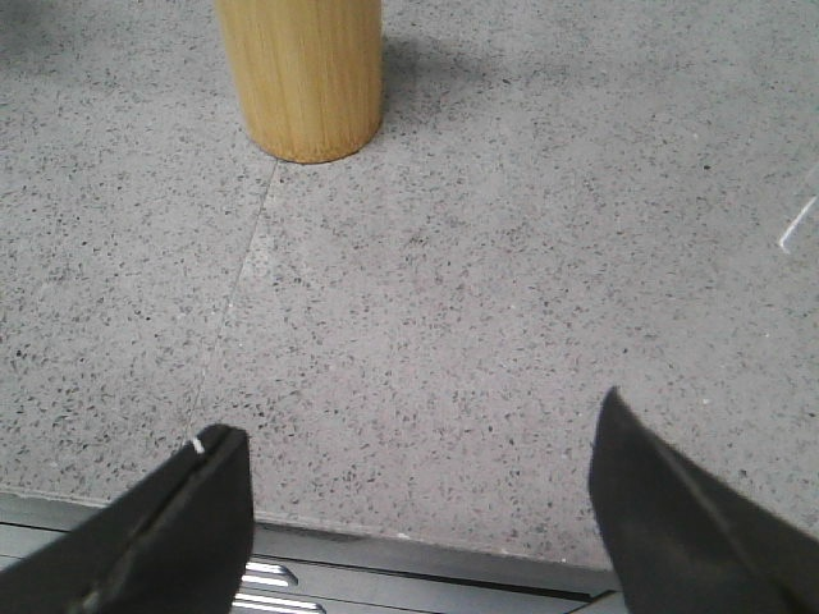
Query: The gripper needs to line up with the bamboo holder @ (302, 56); what side-to-side move does that take?
Result: Just about 52 millimetres to the left.
Query: Quick one: in the hand's frame, is the bamboo holder up or down from the tool line, and how far?
Result: 70 millimetres up.
